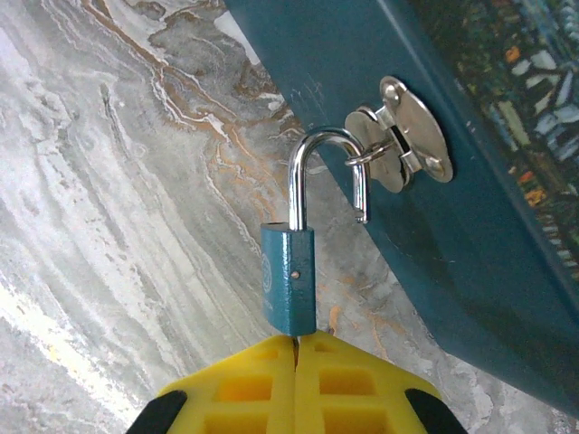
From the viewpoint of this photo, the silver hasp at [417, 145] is 7.3 cm away.
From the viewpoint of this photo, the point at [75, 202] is 11.5 cm away.
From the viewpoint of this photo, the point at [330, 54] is 8.4 cm away.
